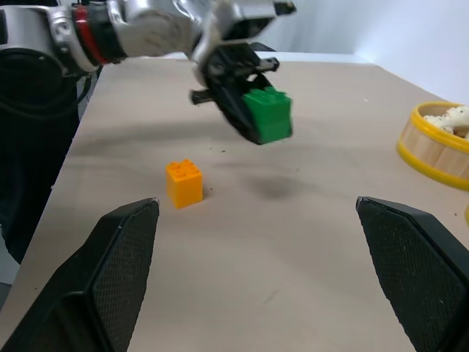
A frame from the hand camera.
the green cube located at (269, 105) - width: 4 centimetres
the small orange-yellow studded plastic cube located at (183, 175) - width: 4 centimetres
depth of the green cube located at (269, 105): 26 centimetres
